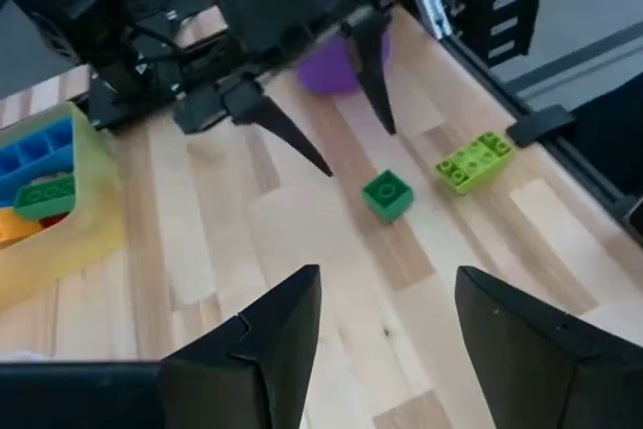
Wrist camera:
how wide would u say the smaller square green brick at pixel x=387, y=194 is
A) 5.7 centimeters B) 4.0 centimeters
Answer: B
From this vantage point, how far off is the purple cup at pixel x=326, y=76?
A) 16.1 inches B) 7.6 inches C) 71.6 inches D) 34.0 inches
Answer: A
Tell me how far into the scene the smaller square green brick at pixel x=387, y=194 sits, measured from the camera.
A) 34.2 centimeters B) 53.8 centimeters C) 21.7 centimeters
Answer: A
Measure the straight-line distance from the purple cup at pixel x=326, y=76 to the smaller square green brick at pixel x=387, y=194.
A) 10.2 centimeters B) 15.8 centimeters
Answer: B
